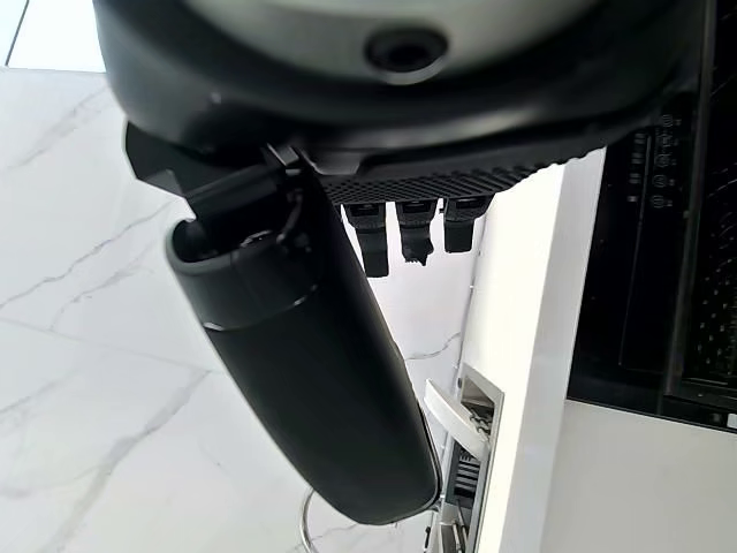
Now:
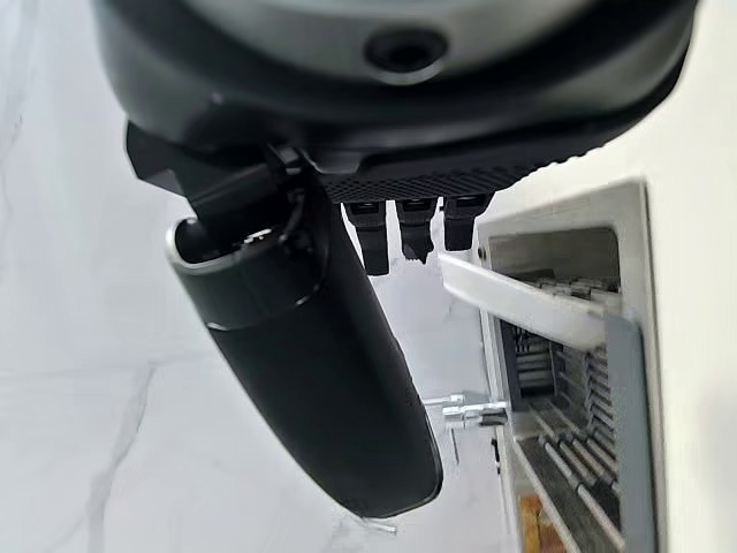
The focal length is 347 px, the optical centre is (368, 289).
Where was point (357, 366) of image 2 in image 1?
on the gripper
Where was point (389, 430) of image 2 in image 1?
on the gripper
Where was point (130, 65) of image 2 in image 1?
on the gripper
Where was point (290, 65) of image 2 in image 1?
on the gripper
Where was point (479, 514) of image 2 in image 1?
out of view
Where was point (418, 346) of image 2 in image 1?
hidden
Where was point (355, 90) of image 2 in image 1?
on the gripper
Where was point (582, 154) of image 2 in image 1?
on the gripper
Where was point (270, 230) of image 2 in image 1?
on the gripper
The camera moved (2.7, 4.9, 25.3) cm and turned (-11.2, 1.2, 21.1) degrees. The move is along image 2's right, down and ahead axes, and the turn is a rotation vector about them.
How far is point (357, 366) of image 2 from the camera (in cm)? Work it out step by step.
Same point in image 1: it moves with the camera, so can't triangulate
Depth ~ 6.8 cm
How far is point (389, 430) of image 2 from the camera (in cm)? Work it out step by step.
Same point in image 1: it moves with the camera, so can't triangulate
Depth ~ 7.4 cm
